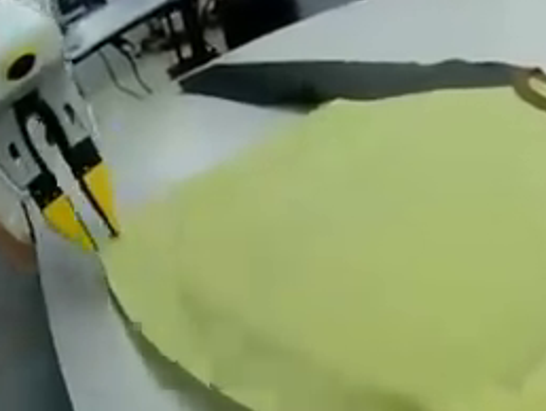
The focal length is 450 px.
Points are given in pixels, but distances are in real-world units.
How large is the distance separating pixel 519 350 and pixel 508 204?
0.113 meters

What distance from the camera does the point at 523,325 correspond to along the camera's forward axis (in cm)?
19.1

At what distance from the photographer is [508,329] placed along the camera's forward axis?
0.193 m

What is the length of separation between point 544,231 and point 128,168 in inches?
16.56

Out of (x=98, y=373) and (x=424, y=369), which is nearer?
(x=424, y=369)

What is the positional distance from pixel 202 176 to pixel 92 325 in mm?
165

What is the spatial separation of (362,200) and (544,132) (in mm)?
161

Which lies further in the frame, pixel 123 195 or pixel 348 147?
pixel 123 195

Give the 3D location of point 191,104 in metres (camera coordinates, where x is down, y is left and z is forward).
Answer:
(-0.128, 0.112, 0.573)

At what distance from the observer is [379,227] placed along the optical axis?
28.2 cm

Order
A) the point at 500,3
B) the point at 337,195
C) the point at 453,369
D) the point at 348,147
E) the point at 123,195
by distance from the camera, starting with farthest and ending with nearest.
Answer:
the point at 500,3
the point at 123,195
the point at 348,147
the point at 337,195
the point at 453,369

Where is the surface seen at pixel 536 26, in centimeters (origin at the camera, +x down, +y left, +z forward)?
(-26.1, -34.2, 50.8)

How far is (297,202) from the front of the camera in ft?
1.083

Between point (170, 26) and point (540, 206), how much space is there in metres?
4.702

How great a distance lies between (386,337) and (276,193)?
16.1 cm

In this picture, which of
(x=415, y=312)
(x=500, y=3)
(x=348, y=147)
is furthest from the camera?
(x=500, y=3)

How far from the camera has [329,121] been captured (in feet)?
1.338

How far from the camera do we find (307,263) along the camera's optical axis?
277 mm

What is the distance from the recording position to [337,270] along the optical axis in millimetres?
265

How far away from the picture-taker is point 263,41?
724mm

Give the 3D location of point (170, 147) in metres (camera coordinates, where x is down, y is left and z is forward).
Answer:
(-0.064, 0.118, 0.491)

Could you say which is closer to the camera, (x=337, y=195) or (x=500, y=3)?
(x=337, y=195)

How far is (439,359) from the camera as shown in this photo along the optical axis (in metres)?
0.195
